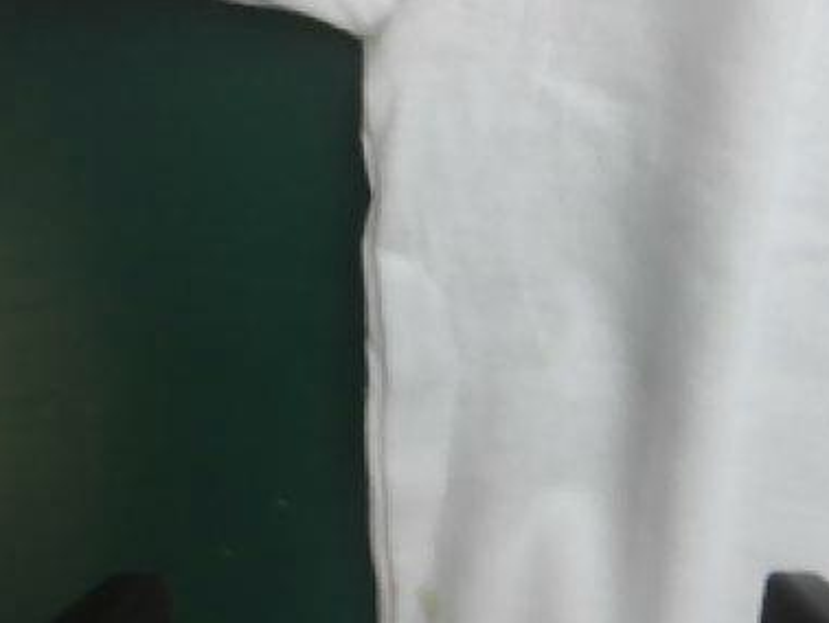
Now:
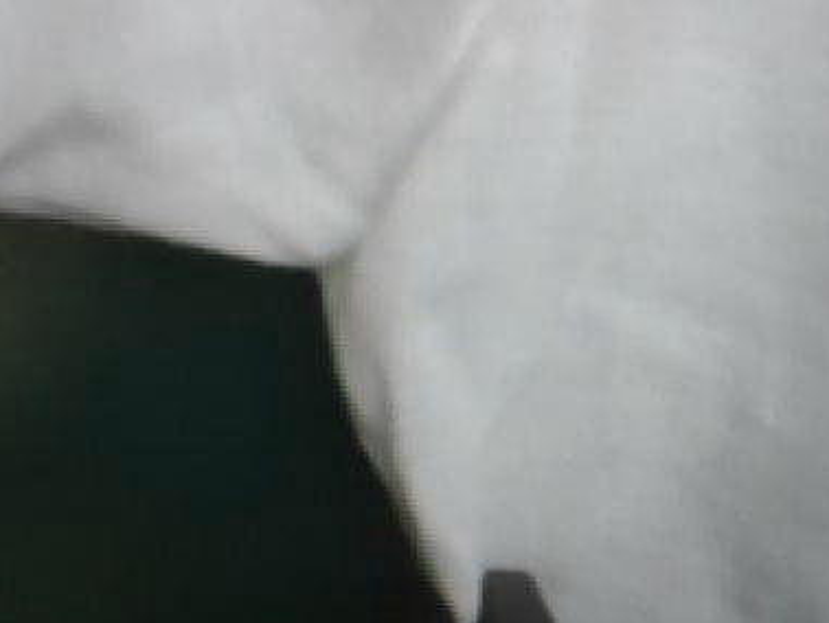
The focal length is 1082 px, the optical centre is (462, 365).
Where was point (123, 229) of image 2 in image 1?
[253, 8]
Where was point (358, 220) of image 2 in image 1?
[392, 3]
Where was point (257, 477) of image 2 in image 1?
[317, 179]
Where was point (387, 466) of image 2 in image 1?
[396, 174]
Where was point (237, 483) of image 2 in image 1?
[304, 182]
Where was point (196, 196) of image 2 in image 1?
out of view
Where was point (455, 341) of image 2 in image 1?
[441, 93]
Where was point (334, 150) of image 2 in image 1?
out of view
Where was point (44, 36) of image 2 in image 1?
out of view
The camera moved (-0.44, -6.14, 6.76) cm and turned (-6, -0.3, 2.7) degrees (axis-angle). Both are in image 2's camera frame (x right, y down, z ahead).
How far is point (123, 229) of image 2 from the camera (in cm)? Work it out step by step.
Same point in image 1: (253, 8)
Lens distortion: small
With the camera's turn undone = (253, 8) rotated by (6, 0.3, -2.7) degrees = (230, -111)
Shift in y = -111 - 229 = -340 px
Pixels from centre = -111 - 365 = -476 px
Depth = (focal length * move down - pixels from centre * move ahead) / shift = (1082 * (-6.14) - (-476) * 6.76) / (-340) = (-6643.48 - (-3217.76)) / (-340) = -3425.72 / (-340) = 10.1 cm
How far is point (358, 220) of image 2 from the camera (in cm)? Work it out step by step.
Same point in image 1: (392, 3)
Lens distortion: small
With the camera's turn undone = (392, 3) rotated by (6, 0.3, -2.7) degrees = (374, -124)
Shift in y = -124 - 220 = -344 px
Pixels from centre = -124 - 365 = -489 px
Depth = (focal length * move down - pixels from centre * move ahead) / shift = (1082 * (-6.14) - (-489) * 6.76) / (-344) = (-6643.48 - (-3305.64)) / (-344) = -3337.84 / (-344) = 9.7 cm
